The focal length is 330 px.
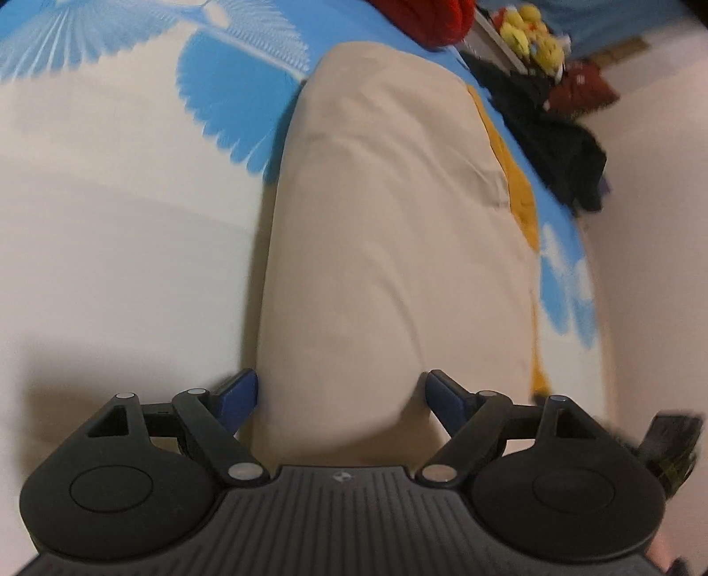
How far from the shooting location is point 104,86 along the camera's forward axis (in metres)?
0.148

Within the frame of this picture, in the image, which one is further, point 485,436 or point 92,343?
point 92,343

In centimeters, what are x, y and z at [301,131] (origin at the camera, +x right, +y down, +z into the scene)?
(-2.8, -10.0, 18.2)

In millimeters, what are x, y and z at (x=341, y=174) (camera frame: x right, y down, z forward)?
(-3, -65, 167)

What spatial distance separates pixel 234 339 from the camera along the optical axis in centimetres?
17.5

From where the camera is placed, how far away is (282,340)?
5.63 inches

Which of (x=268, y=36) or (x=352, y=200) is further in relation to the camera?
(x=268, y=36)

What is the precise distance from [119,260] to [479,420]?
0.178m

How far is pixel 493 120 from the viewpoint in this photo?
714mm

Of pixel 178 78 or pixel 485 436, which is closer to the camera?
pixel 485 436

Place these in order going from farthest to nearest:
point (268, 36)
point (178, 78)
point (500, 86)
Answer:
point (500, 86), point (268, 36), point (178, 78)

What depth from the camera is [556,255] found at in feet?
2.325

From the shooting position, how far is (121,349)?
135 millimetres

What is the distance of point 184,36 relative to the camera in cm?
19.9

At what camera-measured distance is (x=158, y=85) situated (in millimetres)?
178

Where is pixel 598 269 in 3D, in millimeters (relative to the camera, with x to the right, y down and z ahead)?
(1171, -125, 1194)

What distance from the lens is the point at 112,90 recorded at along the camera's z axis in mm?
153

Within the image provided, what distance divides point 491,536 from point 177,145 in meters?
0.240

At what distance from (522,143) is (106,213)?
3.303ft

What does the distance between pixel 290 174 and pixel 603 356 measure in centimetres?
112.0

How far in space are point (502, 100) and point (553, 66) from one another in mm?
624

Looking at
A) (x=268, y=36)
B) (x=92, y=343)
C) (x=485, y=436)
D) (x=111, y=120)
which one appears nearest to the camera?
(x=485, y=436)

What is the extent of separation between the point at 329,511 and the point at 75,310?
0.155 meters
